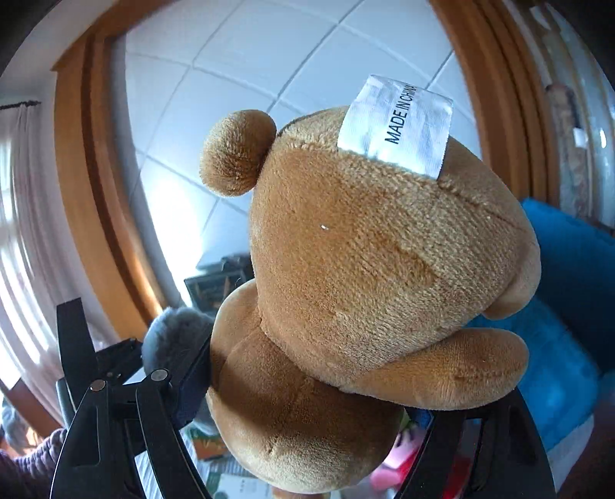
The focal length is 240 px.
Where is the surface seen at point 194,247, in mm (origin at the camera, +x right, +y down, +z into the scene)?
(-449, -61, 911)

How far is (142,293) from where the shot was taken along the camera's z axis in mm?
887

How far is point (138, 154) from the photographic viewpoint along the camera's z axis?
75.9 cm

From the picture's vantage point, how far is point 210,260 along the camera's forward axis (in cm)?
93.0

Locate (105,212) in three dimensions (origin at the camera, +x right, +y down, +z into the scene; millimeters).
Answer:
(-852, -214, 740)

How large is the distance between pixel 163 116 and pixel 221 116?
27.6 centimetres

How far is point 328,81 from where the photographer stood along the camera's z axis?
650 mm

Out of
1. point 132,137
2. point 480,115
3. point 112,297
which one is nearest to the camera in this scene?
point 480,115

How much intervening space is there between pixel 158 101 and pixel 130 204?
18.80 inches

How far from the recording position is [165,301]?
3.163 ft

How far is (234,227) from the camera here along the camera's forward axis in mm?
872

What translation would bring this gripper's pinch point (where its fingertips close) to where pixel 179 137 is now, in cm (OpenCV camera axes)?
(-48.3, -52.4, 61.1)

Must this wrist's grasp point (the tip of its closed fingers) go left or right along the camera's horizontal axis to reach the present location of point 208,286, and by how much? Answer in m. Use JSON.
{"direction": "left", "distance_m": 0.353}

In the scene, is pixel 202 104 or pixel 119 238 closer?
pixel 202 104

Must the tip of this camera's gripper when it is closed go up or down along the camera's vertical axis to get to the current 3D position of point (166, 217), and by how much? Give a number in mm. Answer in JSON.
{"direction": "up", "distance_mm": 227}

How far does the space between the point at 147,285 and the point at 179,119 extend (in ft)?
2.314

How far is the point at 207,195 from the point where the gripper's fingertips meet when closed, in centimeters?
84.1

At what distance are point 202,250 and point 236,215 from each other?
212mm

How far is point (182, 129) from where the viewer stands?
728mm

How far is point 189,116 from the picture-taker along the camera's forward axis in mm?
706

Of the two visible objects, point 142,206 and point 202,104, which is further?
point 142,206

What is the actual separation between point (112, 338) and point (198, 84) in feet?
4.844

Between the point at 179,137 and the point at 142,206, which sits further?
the point at 142,206

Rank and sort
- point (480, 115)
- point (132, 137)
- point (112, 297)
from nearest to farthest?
point (480, 115), point (132, 137), point (112, 297)

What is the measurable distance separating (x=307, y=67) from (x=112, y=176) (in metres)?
0.872

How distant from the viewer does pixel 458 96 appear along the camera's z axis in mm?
609

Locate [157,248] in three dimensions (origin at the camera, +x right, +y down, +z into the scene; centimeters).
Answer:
(-65.3, -6.4, 91.7)
